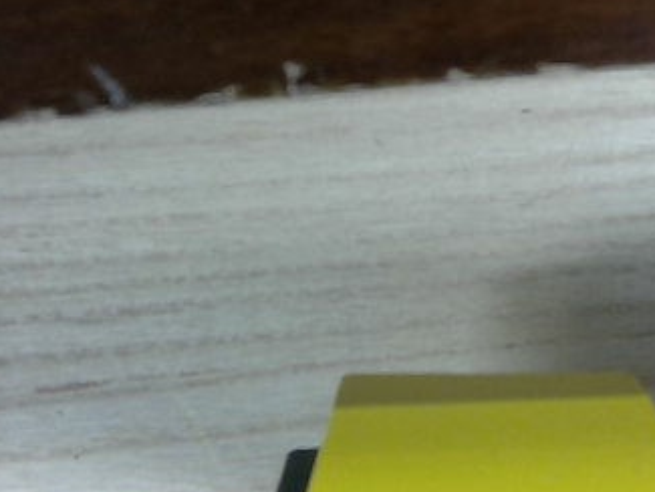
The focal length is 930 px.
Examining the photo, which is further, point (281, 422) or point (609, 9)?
point (281, 422)

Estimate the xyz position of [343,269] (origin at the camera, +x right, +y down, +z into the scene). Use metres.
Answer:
(0.003, 0.005, 0.190)

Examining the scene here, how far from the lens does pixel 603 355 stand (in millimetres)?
191

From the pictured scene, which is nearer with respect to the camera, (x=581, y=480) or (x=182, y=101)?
(x=182, y=101)

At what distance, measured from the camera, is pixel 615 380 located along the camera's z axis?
0.516 ft

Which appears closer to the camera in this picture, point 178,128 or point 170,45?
point 170,45

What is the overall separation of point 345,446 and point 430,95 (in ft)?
0.249

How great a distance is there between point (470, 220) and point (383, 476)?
73mm

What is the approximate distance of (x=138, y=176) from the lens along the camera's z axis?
0.188 m

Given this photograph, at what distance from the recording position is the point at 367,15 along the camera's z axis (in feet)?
0.327

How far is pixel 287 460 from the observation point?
15.3 cm

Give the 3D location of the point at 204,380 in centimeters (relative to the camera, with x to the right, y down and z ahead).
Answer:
(-2.5, 2.7, 19.6)

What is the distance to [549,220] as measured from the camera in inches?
7.30

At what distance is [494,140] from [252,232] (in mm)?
52

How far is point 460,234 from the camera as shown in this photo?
18.7 centimetres

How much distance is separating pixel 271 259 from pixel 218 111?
31mm

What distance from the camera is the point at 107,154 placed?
187 millimetres

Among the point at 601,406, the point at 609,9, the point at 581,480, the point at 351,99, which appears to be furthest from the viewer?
the point at 351,99

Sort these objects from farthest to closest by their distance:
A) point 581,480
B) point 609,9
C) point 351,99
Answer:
point 351,99 → point 581,480 → point 609,9

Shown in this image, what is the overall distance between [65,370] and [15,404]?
0.012 metres

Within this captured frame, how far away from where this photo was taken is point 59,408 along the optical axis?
0.650ft

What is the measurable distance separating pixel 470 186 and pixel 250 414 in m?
0.065

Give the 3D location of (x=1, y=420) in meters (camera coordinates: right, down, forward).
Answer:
(-0.065, 0.035, 0.199)
